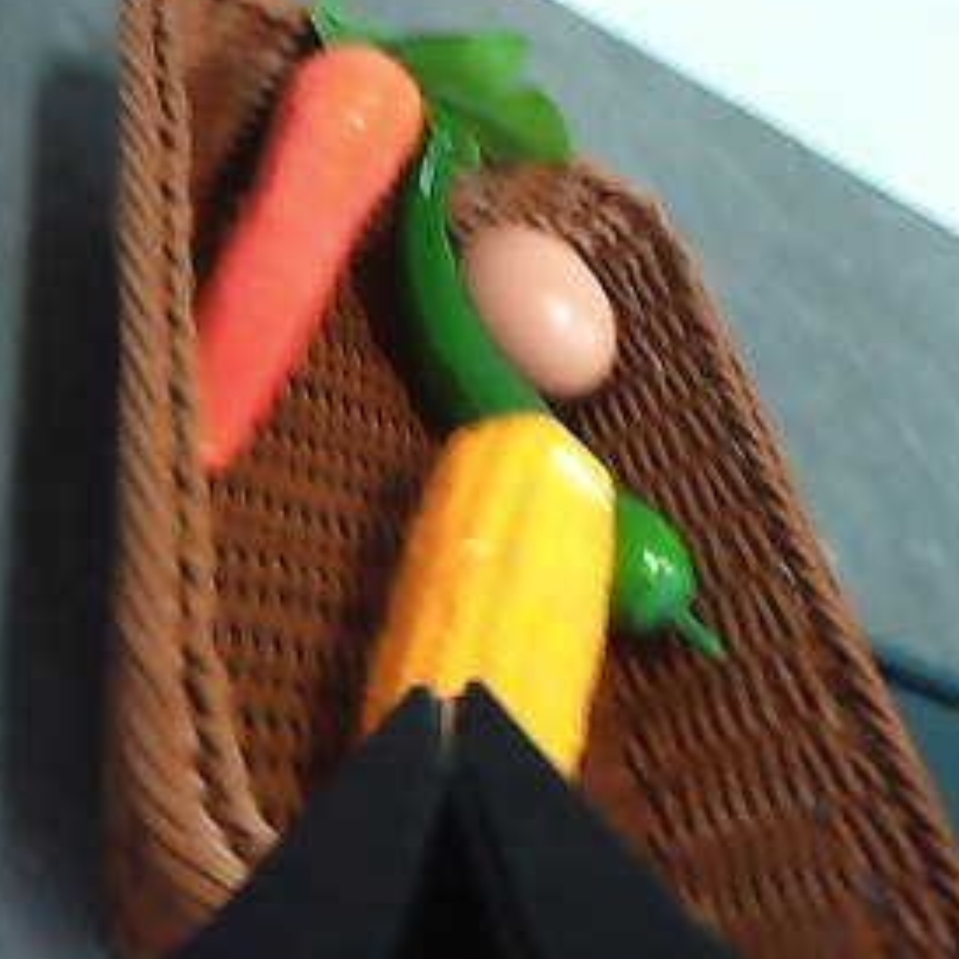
Q1. Turning the photo upside down by flipping it top to bottom, on which side would the red-orange carrot appear, left or right?
A. right
B. left
A1. B. left

Q2. Which side of the green pepper located at (652, 572), right or left as the camera sees it, would you poke so that it slides farther from the corn?
A. right
B. left
A2. B. left

Q3. If this image were a map with north pointing down, which of the green pepper located at (652, 572) or the red-orange carrot would lie further north?
A. the green pepper
B. the red-orange carrot
A3. A. the green pepper

Q4. To slide the egg located at (540, 309) toward the red-orange carrot, which way should I push it, right or left, from the camera's view?
A. right
B. left
A4. B. left

Q5. To bring the green pepper located at (652, 572) into the middle of the view after focusing on the corn, should I tell the operator to pan right or left?
A. left
B. right
A5. B. right

